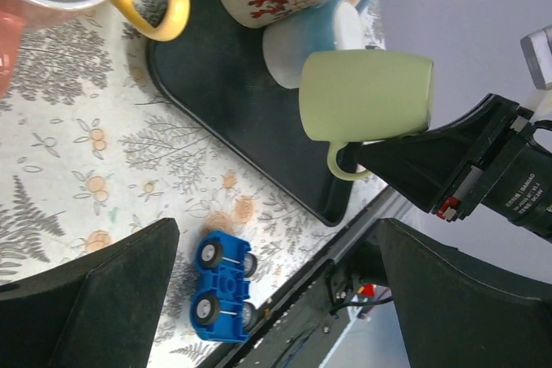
(1) An instruction says 'move ___ from the yellow mug seen at (178,6) to reach the green mug seen at (365,87)' in the camera's view. Which word would make it wrong, left or right?
A. right B. left
Solution: B. left
(2) Cutting a taut straight cable from the camera to each object, which object, the tall patterned mug seen at (260,0) or the yellow mug seen at (178,6), gets the longer cable?
A. the yellow mug B. the tall patterned mug
Solution: B. the tall patterned mug
(3) Were the yellow mug seen at (178,6) exchanged with an item placed at the very middle of the picture, in which direction, left or right, would the item be carried?
A. right B. left
Solution: B. left
(4) Under the convention that brightness falls off with distance from the lens in a depth image, which object shows up more dimly, the tall patterned mug seen at (260,0) or the yellow mug seen at (178,6)?
A. the yellow mug B. the tall patterned mug
Solution: B. the tall patterned mug
(5) Suppose the photo is turned upside down. Does the green mug seen at (365,87) end up nearer the top than the tall patterned mug seen at (260,0)?
A. no B. yes
Solution: B. yes
(6) Seen from behind a backlit sign showing this photo, does the tall patterned mug seen at (260,0) appear to the right or left of the green mug seen at (365,87)?
A. right B. left
Solution: A. right
